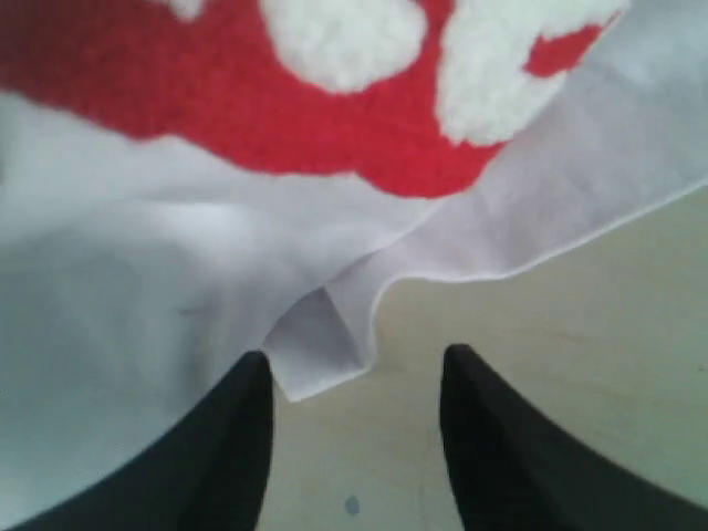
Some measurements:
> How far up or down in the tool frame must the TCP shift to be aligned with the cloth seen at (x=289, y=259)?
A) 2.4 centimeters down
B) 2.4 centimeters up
B
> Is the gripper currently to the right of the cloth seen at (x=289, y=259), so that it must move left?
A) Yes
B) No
A
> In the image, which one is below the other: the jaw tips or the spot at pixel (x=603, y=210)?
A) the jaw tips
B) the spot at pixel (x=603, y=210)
A
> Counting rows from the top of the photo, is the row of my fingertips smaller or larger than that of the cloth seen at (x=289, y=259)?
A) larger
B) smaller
A
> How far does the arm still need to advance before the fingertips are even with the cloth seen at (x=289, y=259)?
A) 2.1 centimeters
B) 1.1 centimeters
A
